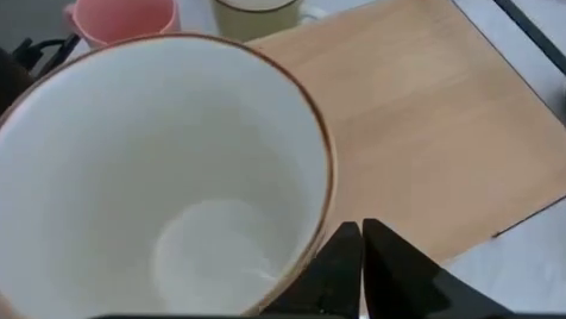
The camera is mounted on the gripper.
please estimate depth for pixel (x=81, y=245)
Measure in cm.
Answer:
12.2 centimetres
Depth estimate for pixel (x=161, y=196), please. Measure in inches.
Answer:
5.8 inches
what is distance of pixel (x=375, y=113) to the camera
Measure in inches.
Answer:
10.1 inches
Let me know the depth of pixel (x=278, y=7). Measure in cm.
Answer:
33.6 centimetres
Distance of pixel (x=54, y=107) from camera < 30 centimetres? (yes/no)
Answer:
Yes
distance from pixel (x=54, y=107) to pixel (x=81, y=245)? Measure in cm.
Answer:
4.2 centimetres
